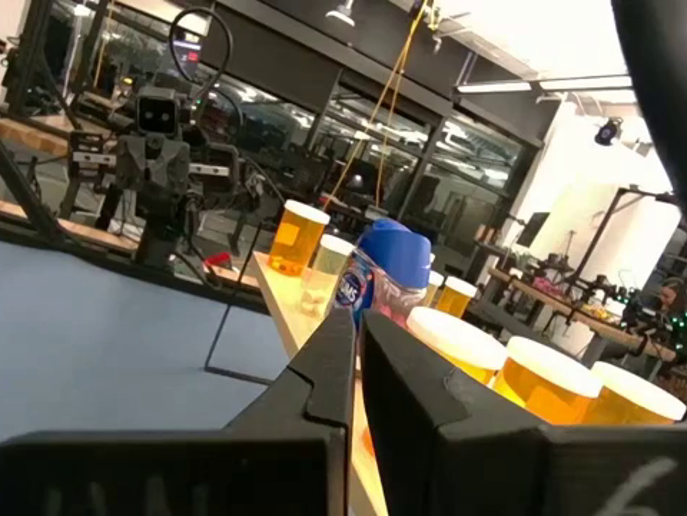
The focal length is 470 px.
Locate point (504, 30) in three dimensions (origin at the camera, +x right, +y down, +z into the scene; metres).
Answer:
(1.300, -1.835, 3.825)

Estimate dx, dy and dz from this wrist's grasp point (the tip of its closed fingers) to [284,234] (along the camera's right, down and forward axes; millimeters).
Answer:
(-63, -41, 343)

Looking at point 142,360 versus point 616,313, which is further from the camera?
point 616,313

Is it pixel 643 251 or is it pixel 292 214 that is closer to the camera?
pixel 292 214

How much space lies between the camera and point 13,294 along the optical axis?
50.6cm

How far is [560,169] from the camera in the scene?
13.446 feet

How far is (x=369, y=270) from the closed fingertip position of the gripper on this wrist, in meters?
0.181

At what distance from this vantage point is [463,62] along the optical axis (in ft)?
13.464

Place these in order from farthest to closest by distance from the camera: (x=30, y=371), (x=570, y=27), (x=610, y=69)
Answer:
(x=610, y=69)
(x=570, y=27)
(x=30, y=371)

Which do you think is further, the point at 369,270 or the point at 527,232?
the point at 527,232

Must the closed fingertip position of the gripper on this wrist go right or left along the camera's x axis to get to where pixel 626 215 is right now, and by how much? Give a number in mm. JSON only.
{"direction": "right", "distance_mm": 2002}

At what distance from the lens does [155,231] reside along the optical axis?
69.6cm

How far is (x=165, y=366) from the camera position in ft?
1.628

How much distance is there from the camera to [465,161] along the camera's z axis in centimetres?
424.0

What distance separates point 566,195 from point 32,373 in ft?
13.206

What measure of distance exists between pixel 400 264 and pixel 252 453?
25.8 centimetres

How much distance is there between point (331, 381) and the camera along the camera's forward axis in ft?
0.232

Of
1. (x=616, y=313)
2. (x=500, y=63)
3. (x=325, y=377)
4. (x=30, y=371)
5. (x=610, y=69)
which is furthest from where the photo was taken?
(x=500, y=63)

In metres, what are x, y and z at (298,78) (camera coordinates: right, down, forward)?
(-0.273, -1.079, 2.796)

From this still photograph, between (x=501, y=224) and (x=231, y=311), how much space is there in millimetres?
3938

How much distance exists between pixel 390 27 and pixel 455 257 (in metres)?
2.023

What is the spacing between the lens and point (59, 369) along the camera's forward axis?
1.363ft

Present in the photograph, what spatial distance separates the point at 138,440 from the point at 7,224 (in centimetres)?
77.7

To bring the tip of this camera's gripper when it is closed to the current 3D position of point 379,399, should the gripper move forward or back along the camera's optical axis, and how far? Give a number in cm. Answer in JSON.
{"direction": "back", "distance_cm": 2.3}

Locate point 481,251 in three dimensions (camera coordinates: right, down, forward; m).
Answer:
(1.219, -0.056, 4.212)

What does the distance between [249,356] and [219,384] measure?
9.8 centimetres

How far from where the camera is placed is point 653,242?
10.531ft
